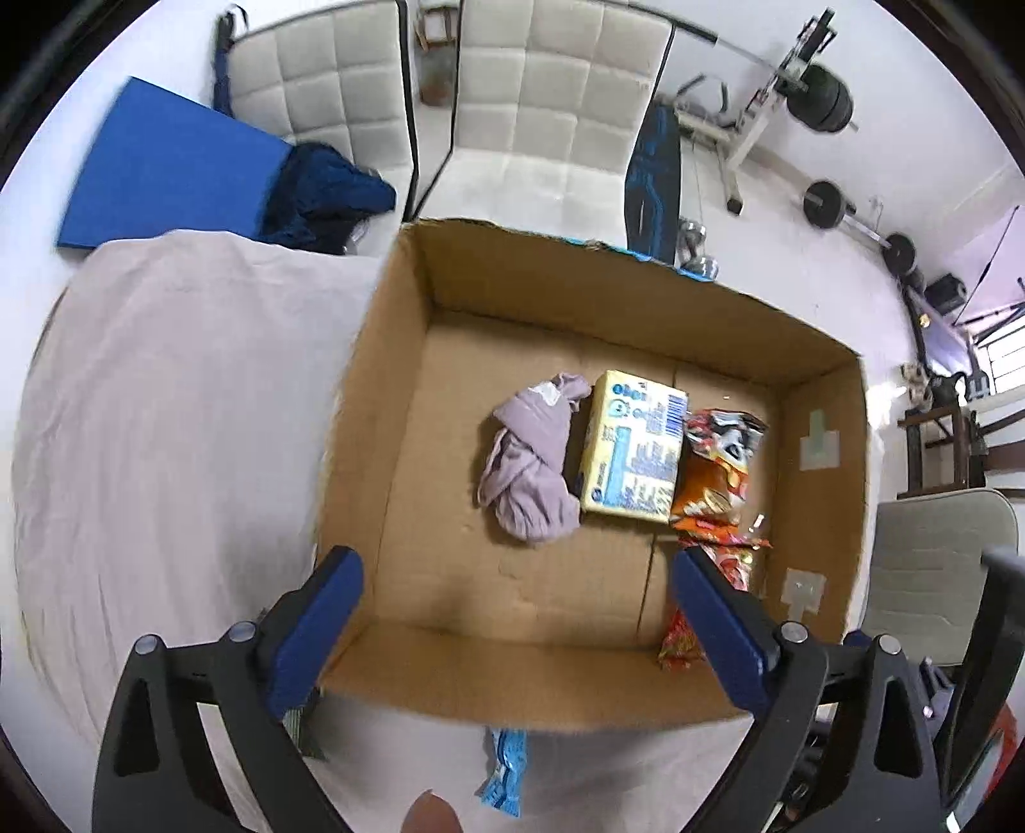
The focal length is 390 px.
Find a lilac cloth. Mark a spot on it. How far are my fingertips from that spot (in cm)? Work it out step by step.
Where the fingertips would meet: at (515, 532), depth ≈ 13.1 cm
Lilac cloth: at (532, 462), depth ≈ 25.1 cm
Forward = object depth - fingertip depth = 25.1 - 13.1 = 12.0 cm
Right of the fingertips ≈ 1.1 cm
Down from the fingertips ≈ -1.4 cm
Straight-line distance = sqrt(forward^2 + right^2 + down^2) = sqrt(12.0^2 + 1.1^2 + (-1.4)^2) = 12.1 cm
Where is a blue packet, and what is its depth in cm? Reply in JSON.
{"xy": [507, 763], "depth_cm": 21.8}
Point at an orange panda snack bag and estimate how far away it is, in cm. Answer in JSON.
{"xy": [718, 468], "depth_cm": 24.5}
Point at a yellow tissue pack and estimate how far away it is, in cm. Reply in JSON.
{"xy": [635, 449], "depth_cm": 24.7}
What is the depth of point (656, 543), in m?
0.277
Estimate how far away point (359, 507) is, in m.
0.207
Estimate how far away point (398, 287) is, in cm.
20.9
